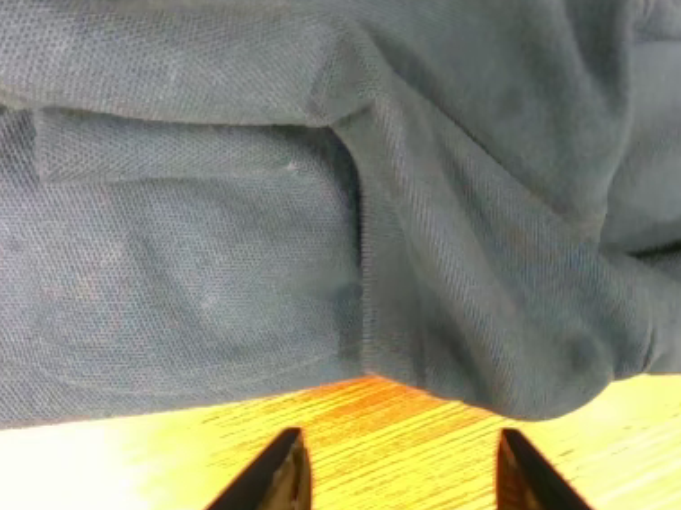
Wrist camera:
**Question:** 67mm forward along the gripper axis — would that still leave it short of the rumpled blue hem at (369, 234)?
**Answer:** yes

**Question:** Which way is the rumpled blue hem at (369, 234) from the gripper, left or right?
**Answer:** left

